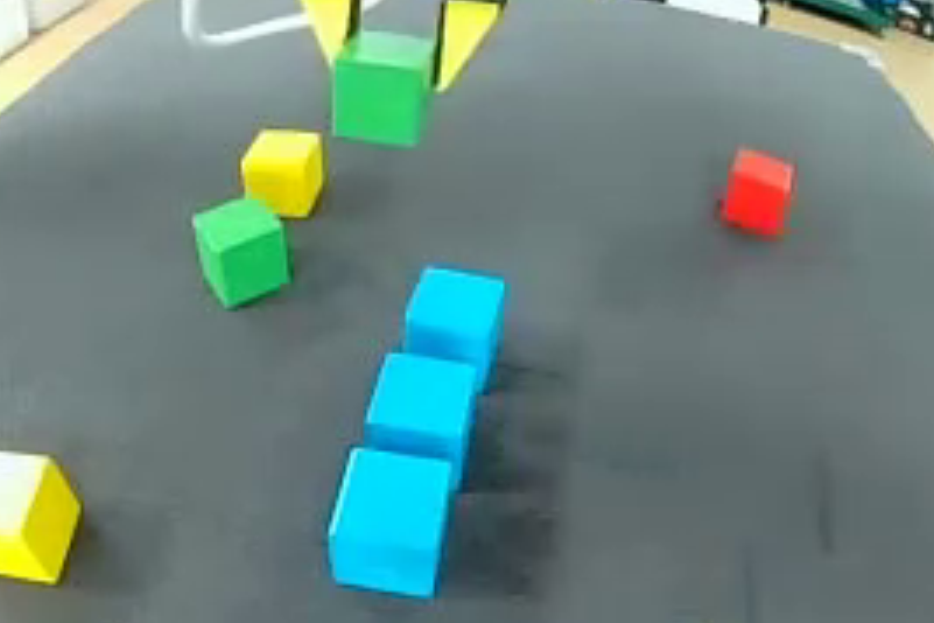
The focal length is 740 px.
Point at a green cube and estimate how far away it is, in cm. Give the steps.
Location: (239, 232)
Opposite edges: (201, 265), (284, 237)
Span in pixels = sqrt((284 - 201)^2 + (265 - 237)^2) = 88 px
Physical span: about 3.5 cm
Distance from the camera = focal length * physical span / span in pixels = 740 * 3.5 / 88 = 29.4 cm
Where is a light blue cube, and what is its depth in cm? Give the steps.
Location: (393, 502)
Opposite edges: (378, 588), (399, 457)
Span in pixels = sqrt((399 - 378)^2 + (588 - 457)^2) = 133 px
Physical span: about 3.8 cm
Distance from the camera = focal length * physical span / span in pixels = 740 * 3.8 / 133 = 21.1 cm
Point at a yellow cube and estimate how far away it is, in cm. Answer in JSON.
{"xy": [12, 512], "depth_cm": 19.1}
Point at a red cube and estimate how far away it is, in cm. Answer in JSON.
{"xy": [760, 194], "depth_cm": 33.2}
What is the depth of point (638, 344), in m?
0.289
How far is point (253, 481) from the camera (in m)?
0.240
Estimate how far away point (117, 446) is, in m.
0.247
